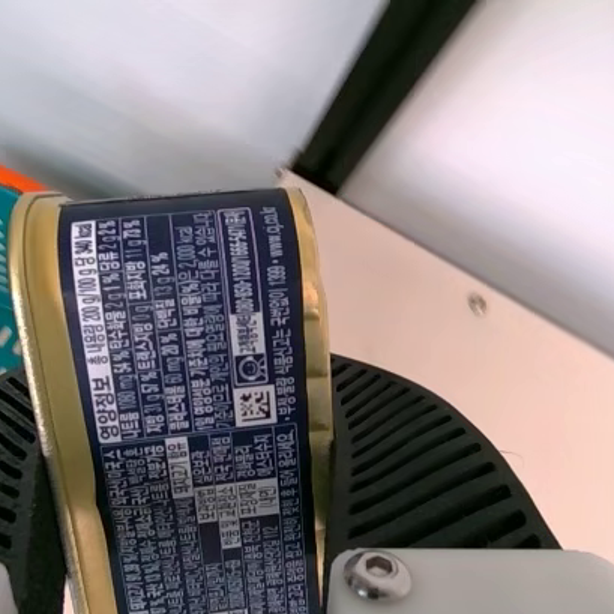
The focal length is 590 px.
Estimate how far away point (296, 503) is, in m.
0.102
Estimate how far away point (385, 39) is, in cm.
30.9
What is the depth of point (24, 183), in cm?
42.0
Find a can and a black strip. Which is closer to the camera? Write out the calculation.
Can: pixel (171, 314), depth ≈ 9.3 cm
Black strip: pixel (415, 29), depth ≈ 30.0 cm
Compare the depths: 9.3 < 30.0
Closer: can
